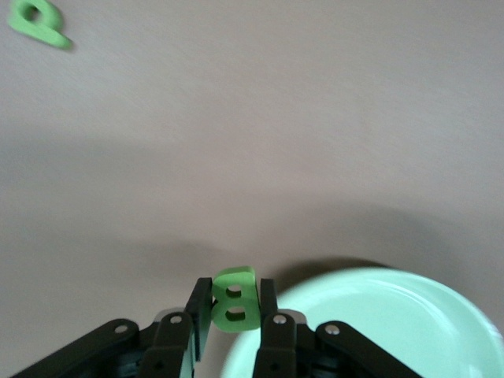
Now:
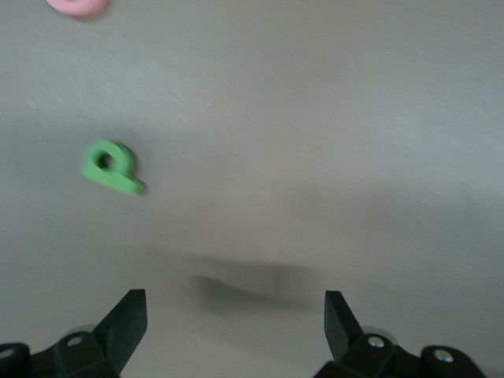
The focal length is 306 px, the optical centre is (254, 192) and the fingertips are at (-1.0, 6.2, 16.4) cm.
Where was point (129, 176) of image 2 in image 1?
[56, 30]
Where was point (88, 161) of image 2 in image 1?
[14, 12]
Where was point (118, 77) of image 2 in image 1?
out of view
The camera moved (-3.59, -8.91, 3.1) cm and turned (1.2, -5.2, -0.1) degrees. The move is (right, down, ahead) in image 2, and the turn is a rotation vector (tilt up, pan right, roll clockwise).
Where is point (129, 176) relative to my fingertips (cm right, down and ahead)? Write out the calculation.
Match in image 1: (56, 30)
Lens distortion: small
With the camera's turn undone = (56, 30) rotated by (-1.2, 5.2, 0.1) degrees = (95, 46)
Disparity in y = 46 - 176 = -130 px
Pixels from centre = 46 - 192 = -146 px
Depth = (focal length × move down - pixels from centre × move ahead) / disparity = (306 × (-8.91) - (-146) × 3.1) / (-130) = (-2726.46 - (-452.6)) / (-130) = -2273.86 / (-130) = 17.5 cm
Right of the camera = (x - centre x) × depth / focal length = (129 - 254) × 17.5 / 306 = -7.1 cm
Down from the camera = (y - centre y) × depth / focal length = (176 - 192) × 17.5 / 306 = -0.9 cm
Offset = (right, down, depth) - fingertips = (-7.1, -0.9, 17.5) - (-1.0, 6.2, 16.4) = (-6.1, -7.1, 1.1) cm
Is that point where the fingertips would close? no
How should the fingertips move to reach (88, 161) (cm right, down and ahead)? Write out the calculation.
Match in image 1: (14, 12)
Lens distortion: small
With the camera's turn undone = (14, 12) rotated by (-1.2, 5.2, 0.1) degrees = (59, 31)
Disparity in y = 31 - 161 = -130 px
Pixels from centre = 31 - 192 = -161 px
Depth = (focal length × move down - pixels from centre × move ahead) / disparity = (306 × (-8.91) - (-161) × 3.1) / (-130) = (-2726.46 - (-499.1)) / (-130) = -2227.36 / (-130) = 17.1 cm
Right of the camera = (x - centre x) × depth / focal length = (88 - 254) × 17.1 / 306 = -9.3 cm
Down from the camera = (y - centre y) × depth / focal length = (161 - 192) × 17.1 / 306 = -1.7 cm
Offset = (right, down, depth) - fingertips = (-9.3, -1.7, 17.1) - (-1.0, 6.2, 16.4) = (-8.3, -7.9, 0.7) cm
Is that point where the fingertips would close? no
